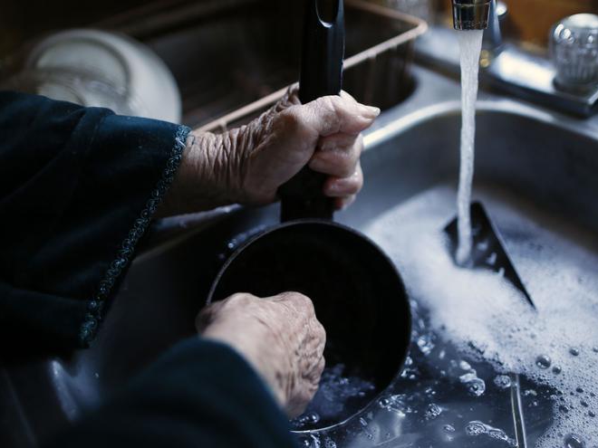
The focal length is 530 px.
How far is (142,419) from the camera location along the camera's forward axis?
0.28 meters

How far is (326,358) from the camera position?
58 cm

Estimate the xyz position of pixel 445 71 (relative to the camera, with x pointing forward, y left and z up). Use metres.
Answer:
(0.85, -0.24, 0.25)

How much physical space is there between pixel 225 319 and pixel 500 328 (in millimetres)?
362

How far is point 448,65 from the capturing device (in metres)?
0.85

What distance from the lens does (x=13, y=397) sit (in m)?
0.45

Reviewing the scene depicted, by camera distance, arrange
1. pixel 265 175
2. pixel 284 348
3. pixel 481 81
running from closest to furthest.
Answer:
pixel 284 348 → pixel 265 175 → pixel 481 81

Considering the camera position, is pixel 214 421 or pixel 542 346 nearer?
pixel 214 421

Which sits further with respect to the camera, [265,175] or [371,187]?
[371,187]

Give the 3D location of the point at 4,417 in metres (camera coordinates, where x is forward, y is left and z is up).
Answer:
(0.43, 0.23, -0.15)

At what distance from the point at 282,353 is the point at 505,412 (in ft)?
0.87

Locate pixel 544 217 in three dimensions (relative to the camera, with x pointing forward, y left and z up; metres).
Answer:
(0.75, -0.36, 0.01)

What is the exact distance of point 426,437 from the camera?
509 mm

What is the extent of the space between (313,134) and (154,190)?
0.54ft

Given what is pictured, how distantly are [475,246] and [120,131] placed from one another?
18.7 inches

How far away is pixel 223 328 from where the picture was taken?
378 millimetres

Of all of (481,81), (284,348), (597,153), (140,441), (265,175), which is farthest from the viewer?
(481,81)

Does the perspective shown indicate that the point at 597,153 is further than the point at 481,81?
No

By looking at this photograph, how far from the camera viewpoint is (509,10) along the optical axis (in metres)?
0.86

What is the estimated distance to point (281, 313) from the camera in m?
0.44

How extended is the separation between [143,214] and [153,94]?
0.36 m

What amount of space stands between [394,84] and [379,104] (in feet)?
0.13

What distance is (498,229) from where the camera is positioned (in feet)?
2.44
